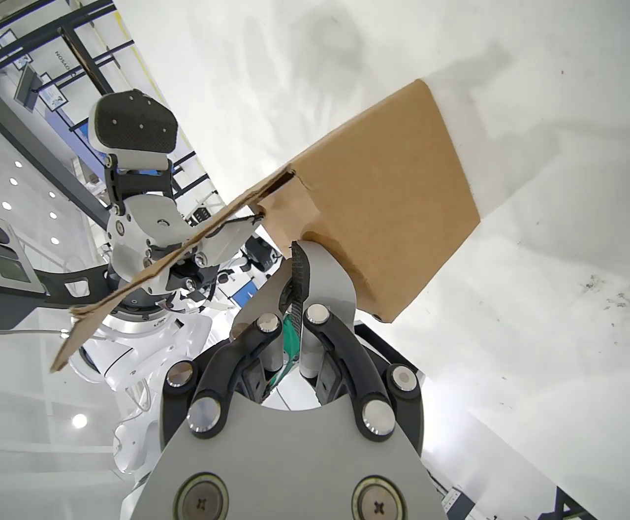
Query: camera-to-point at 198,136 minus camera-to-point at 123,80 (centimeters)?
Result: Close to -192.8 centimeters.
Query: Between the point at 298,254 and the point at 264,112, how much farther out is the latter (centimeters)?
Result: It's 10.9 centimeters deeper.
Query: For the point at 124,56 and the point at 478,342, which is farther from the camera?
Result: The point at 124,56.
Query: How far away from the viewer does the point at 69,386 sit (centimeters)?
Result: I'd say 381.6 centimeters.
